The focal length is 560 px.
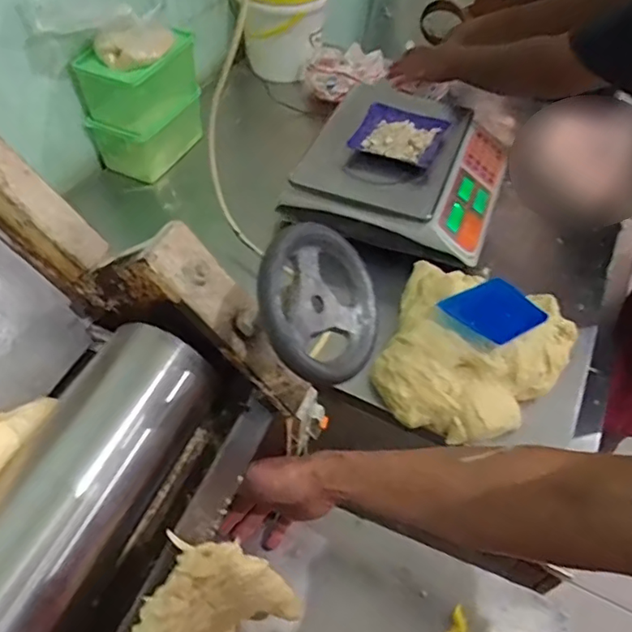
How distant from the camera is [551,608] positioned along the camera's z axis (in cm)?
66.5

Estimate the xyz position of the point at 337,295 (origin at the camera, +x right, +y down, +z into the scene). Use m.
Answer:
(0.017, -0.017, 0.455)

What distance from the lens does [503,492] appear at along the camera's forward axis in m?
0.48

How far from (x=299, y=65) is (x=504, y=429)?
2.891ft

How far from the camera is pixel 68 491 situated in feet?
1.31

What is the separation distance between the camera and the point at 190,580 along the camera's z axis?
16.14 inches

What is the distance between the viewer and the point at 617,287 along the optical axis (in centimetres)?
113.2

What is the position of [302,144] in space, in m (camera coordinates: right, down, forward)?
(-0.029, -0.359, 1.165)

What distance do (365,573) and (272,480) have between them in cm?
25.1

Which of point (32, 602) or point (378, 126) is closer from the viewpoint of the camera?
point (32, 602)

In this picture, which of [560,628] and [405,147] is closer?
[560,628]

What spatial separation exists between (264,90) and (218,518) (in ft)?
3.06

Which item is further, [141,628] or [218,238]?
[218,238]

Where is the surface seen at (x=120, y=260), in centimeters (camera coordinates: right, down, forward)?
(-17.3, -4.9, 49.3)

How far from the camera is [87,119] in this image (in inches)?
37.58

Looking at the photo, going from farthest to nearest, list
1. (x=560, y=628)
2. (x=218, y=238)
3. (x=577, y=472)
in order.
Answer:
1. (x=218, y=238)
2. (x=560, y=628)
3. (x=577, y=472)

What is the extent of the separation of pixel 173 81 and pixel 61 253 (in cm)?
57.2

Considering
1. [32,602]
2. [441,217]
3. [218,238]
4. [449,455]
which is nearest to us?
[32,602]

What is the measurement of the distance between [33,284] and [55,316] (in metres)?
0.04

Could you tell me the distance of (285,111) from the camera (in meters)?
1.16

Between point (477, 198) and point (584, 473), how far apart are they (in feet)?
1.90

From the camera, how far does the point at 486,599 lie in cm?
67.0

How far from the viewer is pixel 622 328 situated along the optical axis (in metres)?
1.09
